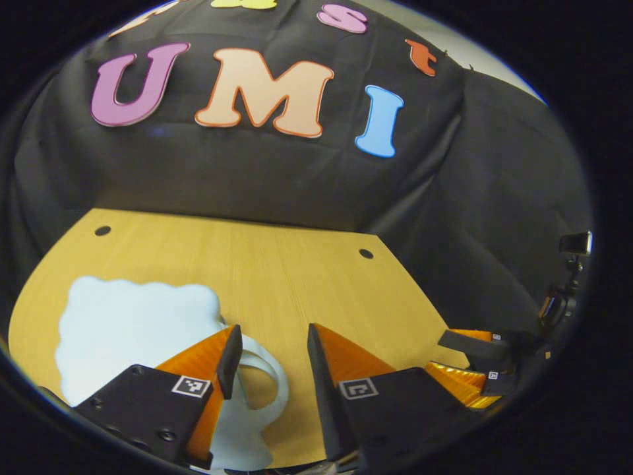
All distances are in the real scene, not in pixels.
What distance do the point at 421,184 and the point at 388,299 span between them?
523 mm

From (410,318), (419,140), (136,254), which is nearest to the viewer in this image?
(136,254)

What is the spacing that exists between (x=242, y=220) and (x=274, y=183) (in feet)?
0.55

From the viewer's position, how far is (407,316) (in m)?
0.49

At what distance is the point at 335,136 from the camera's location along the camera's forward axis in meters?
0.55

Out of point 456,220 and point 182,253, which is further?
point 456,220

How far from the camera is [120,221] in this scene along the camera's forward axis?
418mm

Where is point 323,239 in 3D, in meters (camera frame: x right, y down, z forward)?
(0.023, 0.008, 0.685)

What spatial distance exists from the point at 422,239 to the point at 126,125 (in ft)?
3.62

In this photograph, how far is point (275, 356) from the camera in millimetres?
298

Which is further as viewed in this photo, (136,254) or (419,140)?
(419,140)

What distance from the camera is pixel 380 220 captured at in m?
0.79

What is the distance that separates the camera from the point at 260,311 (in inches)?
14.66

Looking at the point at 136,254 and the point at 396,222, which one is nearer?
the point at 136,254

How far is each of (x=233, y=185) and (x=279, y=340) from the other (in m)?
0.46

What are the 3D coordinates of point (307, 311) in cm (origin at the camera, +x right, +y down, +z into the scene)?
(-1.4, 17.4, 41.3)

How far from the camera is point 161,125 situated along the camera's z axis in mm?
342

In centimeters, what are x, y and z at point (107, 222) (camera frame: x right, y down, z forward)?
(-60.4, -5.7, 38.9)

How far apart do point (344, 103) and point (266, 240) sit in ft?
1.67

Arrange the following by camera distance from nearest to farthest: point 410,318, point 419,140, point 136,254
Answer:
1. point 136,254
2. point 410,318
3. point 419,140

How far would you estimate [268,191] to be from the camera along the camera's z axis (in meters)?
0.59

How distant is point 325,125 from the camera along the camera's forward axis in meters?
0.51

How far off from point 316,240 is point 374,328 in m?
0.36
